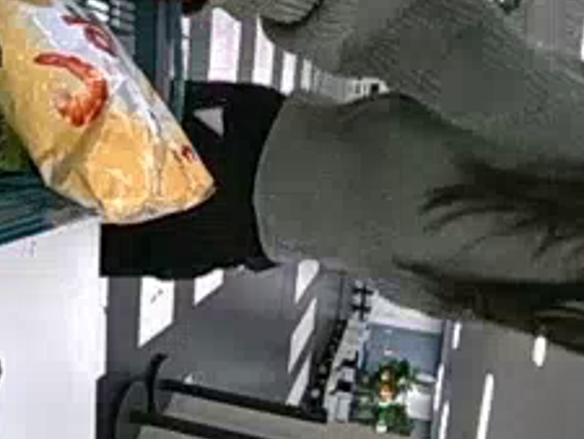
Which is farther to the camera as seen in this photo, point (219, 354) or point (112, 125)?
point (219, 354)

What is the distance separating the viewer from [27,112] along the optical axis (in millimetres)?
325

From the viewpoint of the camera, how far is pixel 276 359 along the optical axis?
6383mm

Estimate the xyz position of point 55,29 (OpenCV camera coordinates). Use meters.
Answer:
(-0.149, -0.120, 0.336)

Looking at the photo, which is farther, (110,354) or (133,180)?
(110,354)

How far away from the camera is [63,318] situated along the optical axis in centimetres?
63.8

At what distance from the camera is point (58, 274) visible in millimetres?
619

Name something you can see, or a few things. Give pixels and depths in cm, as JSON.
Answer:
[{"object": "yellow bag", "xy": [99, 100], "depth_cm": 34.4}]

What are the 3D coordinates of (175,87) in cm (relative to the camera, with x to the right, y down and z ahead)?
(-10.5, -11.8, 49.2)

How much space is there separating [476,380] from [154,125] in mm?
9924

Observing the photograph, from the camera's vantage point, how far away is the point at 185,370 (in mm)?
3383

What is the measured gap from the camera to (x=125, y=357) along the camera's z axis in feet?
8.319

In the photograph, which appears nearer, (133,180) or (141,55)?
(133,180)

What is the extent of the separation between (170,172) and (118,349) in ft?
7.415

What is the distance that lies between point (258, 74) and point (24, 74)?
403.5 cm

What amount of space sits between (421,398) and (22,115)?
14.209 metres

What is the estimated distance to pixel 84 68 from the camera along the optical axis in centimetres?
34.2

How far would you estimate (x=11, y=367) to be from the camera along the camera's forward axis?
55.2 centimetres
